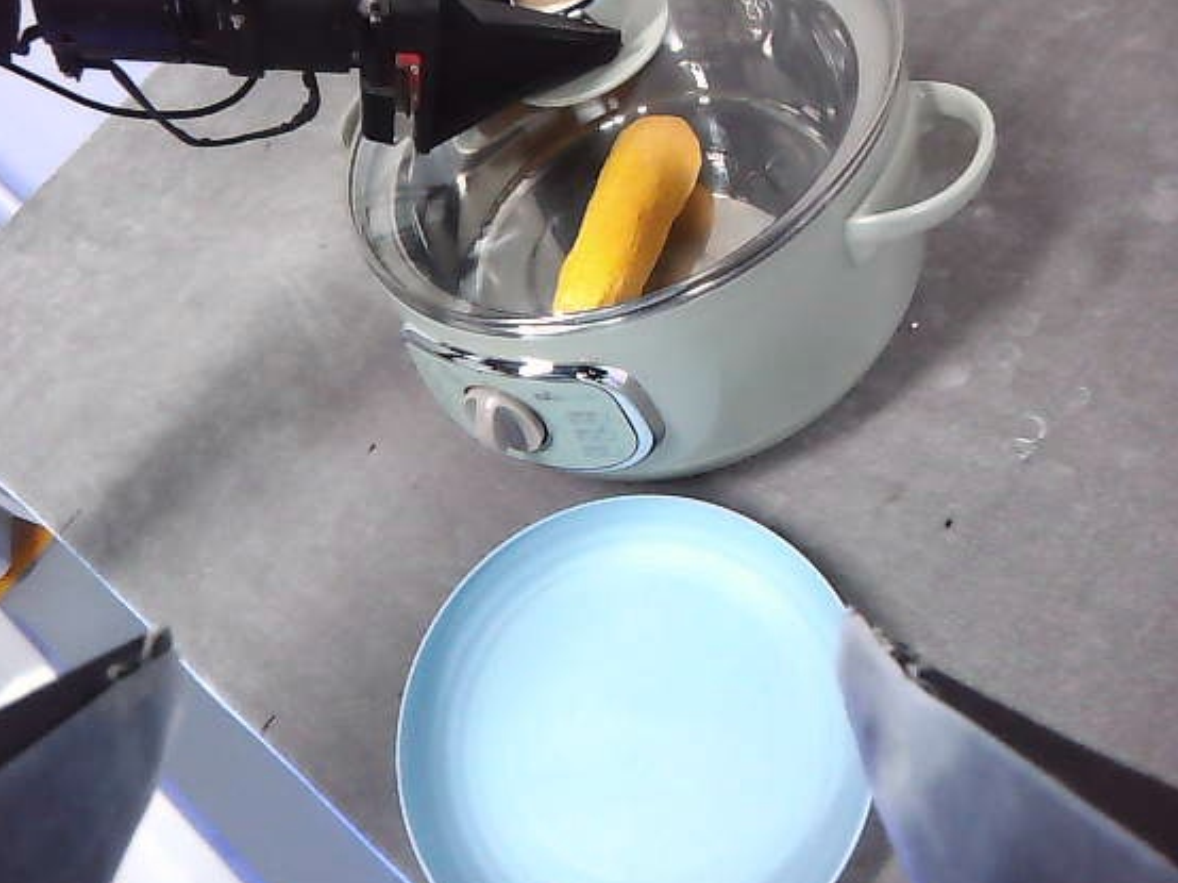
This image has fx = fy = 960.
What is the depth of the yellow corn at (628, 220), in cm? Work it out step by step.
Physical span ≈ 4.1 cm
Edge pixels: (589, 201), (667, 240)
Span in the image = √((667 − 589)² + (240 − 201)²) = 87 px
Distance from the camera = focal length × physical span ÷ span in the image = 960 × 4.1 ÷ 87 = 45.2 cm
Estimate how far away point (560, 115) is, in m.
0.496
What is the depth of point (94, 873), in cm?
10.7
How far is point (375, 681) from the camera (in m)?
0.471
